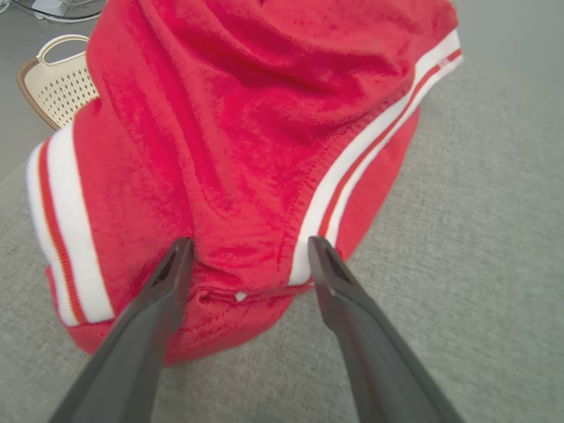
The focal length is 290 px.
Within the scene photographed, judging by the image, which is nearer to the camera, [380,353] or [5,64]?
[380,353]

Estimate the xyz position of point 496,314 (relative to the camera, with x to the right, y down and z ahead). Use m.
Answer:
(0.083, 0.040, 0.115)

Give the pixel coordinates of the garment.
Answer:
(246, 124)

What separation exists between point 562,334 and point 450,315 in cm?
4.6

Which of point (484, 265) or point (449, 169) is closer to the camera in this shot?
point (484, 265)

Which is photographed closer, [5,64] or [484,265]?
[484,265]

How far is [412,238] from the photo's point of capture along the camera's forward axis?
0.13m

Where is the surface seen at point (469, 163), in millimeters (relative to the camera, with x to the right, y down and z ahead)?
(101, -26, 164)

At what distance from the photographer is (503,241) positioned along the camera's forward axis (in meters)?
0.14

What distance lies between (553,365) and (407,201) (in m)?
0.08

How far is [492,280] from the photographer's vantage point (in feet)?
0.40

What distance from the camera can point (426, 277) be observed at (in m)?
0.12

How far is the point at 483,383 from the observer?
10.0 cm

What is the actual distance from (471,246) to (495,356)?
0.04 meters

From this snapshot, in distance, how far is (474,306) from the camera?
0.12 m

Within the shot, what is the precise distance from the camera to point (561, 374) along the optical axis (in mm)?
105

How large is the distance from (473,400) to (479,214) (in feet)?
0.27

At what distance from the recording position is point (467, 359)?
0.10m
